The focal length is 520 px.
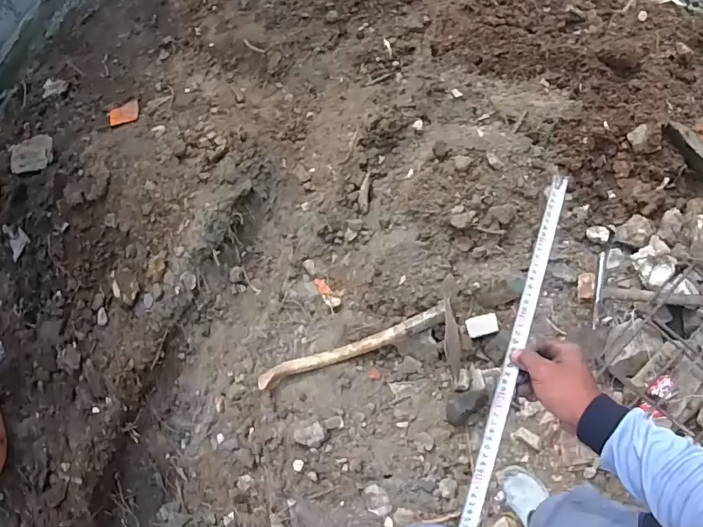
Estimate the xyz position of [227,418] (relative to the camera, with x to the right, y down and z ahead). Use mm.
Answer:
(-415, 477, 1551)

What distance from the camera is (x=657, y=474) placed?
0.39 metres

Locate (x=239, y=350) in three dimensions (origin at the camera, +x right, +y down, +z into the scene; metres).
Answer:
(-0.367, 0.271, 1.610)

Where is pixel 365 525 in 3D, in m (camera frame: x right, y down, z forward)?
(-0.011, 0.724, 1.318)

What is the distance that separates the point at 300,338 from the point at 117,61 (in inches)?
71.54

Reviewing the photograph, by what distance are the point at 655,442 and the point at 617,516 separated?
24.6 cm

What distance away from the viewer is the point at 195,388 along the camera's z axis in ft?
5.80

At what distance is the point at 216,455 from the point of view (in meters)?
1.55

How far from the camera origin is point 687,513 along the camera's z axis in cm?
35.2

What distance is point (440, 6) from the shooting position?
6.308 ft

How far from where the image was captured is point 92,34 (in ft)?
8.23

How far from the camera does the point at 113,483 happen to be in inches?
66.63

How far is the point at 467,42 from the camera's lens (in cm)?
161.6

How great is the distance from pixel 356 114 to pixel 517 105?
0.66m

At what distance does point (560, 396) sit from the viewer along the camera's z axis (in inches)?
19.09

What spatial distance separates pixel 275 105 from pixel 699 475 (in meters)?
1.96
